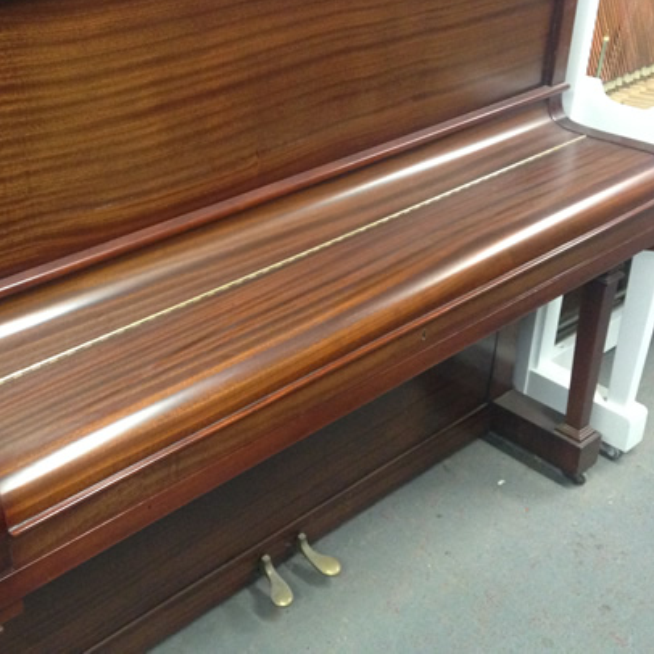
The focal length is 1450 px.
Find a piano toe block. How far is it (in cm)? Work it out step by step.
Pixel: (545, 434)
Edges: (493, 403), (595, 461)
Apparent size = √((595 - 493)² + (461 - 403)²) = 117 px
Physical size ≈ 24.4 cm
Depth = focal length · physical size / apparent size = 1450 · 24.4 / 117 = 302.4 cm
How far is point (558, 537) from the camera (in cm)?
283.8
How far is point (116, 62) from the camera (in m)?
2.182
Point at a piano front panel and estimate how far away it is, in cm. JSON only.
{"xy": [194, 50], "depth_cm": 225.6}
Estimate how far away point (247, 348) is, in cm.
215.4
